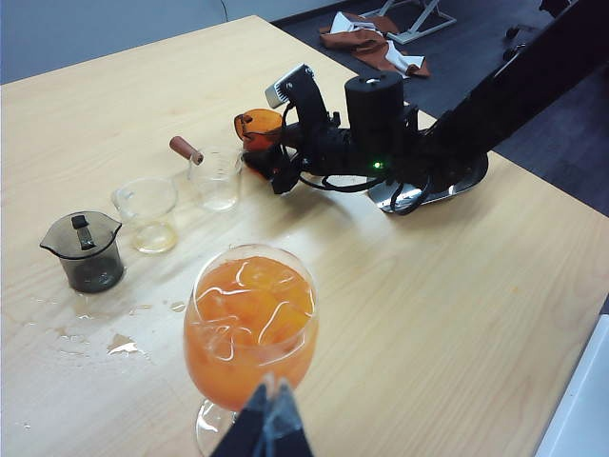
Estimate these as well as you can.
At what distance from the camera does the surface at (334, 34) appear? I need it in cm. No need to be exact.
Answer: 268 centimeters
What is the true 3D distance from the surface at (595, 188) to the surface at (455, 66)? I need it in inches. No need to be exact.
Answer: 45 inches
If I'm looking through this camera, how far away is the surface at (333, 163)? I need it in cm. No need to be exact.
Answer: 51 centimeters
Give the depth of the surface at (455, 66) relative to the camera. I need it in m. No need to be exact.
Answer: 2.71 meters
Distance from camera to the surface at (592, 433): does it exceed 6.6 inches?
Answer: yes
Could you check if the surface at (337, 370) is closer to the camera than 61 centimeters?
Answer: yes
